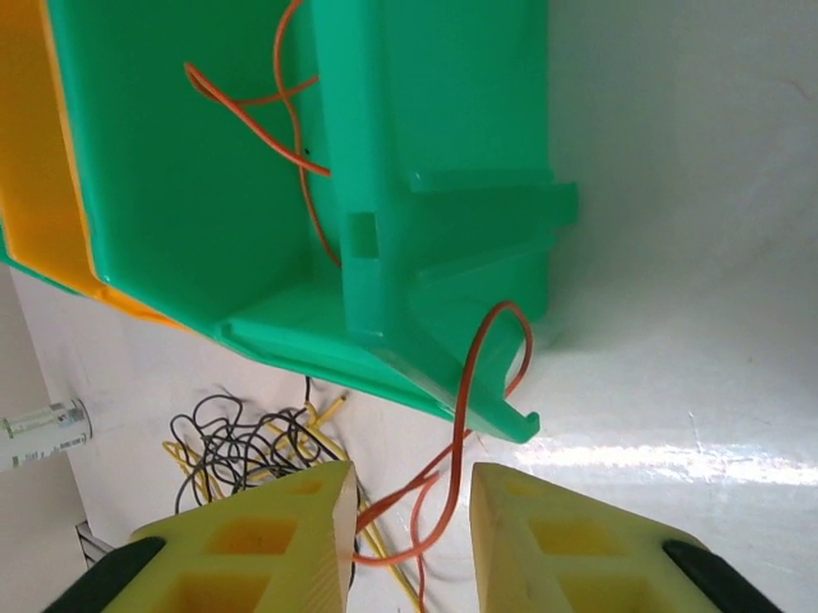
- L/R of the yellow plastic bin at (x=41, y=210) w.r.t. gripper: left
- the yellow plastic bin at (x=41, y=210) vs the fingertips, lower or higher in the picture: higher
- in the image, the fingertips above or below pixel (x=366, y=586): above
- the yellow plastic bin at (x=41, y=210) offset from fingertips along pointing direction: 158 mm
